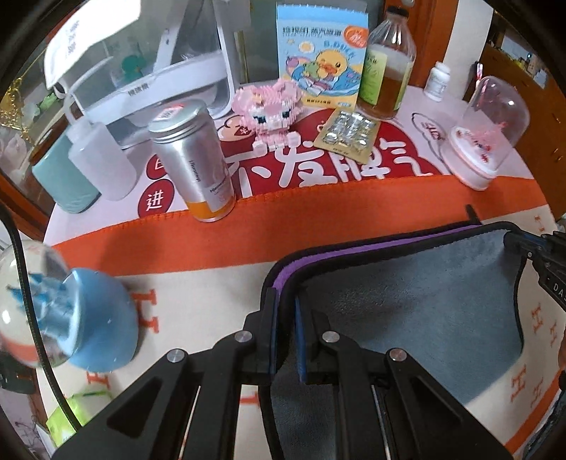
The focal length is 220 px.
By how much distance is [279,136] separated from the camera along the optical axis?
24.3 centimetres

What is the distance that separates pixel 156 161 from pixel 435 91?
584 millimetres

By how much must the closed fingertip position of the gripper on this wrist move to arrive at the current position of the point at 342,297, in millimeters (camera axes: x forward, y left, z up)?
(36, -49, -12)

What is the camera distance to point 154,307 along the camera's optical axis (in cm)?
17.8

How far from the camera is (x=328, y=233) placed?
204 mm

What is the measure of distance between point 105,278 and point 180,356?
14.7 cm

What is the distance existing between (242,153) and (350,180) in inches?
5.31

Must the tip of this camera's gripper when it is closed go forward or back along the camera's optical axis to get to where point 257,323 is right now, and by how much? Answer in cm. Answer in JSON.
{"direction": "back", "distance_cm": 3.9}

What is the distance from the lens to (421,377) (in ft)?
0.172

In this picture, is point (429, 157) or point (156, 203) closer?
point (156, 203)

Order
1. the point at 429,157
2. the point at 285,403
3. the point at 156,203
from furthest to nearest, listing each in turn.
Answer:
1. the point at 429,157
2. the point at 156,203
3. the point at 285,403

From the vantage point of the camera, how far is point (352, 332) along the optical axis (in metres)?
0.156

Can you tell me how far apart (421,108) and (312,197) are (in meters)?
0.354

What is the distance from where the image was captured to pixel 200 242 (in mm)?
205

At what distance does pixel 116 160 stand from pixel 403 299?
35.3 centimetres

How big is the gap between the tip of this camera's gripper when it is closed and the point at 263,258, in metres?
0.070

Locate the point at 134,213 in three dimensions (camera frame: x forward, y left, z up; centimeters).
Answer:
(22.7, 18.4, 3.3)

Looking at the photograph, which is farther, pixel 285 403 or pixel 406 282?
pixel 406 282

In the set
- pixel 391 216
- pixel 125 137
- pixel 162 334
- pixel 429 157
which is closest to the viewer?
pixel 162 334

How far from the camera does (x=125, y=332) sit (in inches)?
5.55

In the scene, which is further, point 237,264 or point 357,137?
point 357,137

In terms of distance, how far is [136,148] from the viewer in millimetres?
284

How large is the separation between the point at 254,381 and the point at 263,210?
17.1 centimetres

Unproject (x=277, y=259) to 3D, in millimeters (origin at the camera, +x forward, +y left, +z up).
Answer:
(195, 3, -17)

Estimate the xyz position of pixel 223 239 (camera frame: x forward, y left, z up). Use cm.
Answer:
(20.5, 5.6, 0.0)

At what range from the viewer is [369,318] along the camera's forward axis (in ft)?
0.528

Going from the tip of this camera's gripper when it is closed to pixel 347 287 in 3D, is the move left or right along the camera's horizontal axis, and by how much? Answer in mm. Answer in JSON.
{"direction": "right", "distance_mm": 54}
